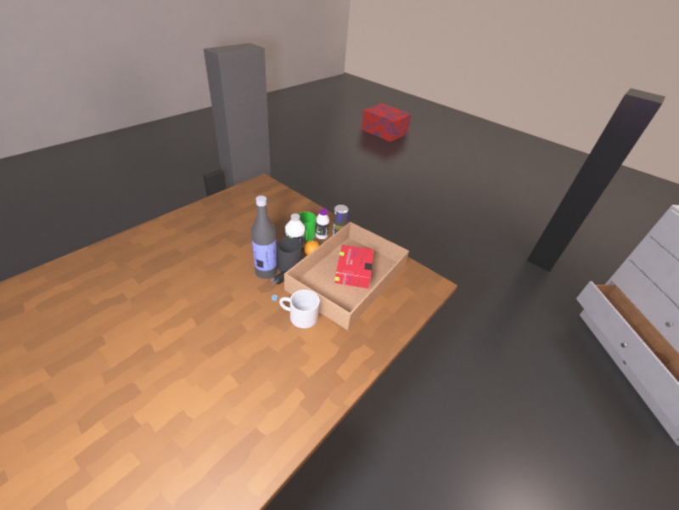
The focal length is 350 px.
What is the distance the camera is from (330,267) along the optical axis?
128.9 cm

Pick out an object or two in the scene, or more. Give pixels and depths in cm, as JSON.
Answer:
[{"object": "bottle", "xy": [322, 224], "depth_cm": 136.5}, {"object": "mug", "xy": [288, 257], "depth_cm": 119.3}]

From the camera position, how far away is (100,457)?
77.8cm

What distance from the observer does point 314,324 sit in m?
1.095

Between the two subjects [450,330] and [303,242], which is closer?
[303,242]

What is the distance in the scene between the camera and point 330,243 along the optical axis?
4.311ft

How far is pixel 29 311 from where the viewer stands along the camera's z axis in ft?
3.417

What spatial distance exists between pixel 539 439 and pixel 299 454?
1.428 m

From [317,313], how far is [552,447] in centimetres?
143.0

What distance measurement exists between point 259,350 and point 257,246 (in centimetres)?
32.2

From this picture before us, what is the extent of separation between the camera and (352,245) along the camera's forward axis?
1394 millimetres

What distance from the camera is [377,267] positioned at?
51.62 inches

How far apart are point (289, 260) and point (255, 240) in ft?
0.466

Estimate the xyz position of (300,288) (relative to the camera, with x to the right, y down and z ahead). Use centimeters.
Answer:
(-12.3, 10.7, 112.7)

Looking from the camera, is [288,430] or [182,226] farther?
[182,226]

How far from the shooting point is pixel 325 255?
52.11 inches

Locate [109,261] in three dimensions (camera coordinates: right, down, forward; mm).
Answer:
(-793, 22, 1219)

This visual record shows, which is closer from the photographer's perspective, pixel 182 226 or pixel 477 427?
pixel 182 226
